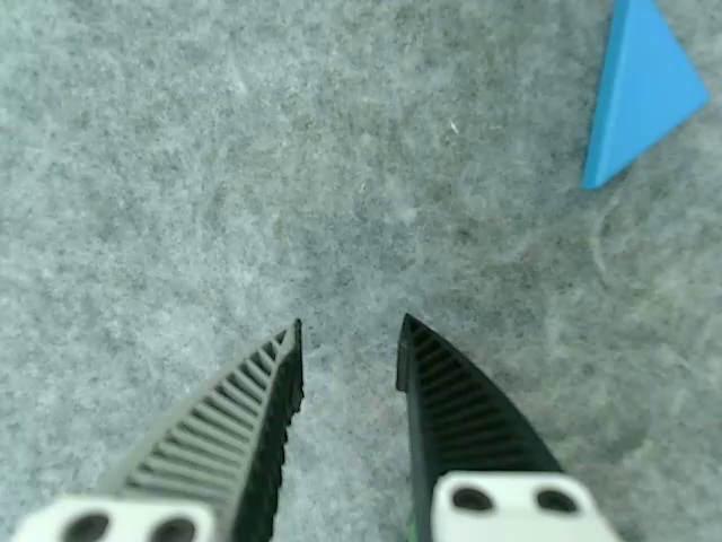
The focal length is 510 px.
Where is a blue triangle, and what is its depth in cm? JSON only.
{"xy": [644, 97], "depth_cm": 12.0}
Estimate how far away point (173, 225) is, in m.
0.131
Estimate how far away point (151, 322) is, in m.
0.136
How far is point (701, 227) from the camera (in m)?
0.135
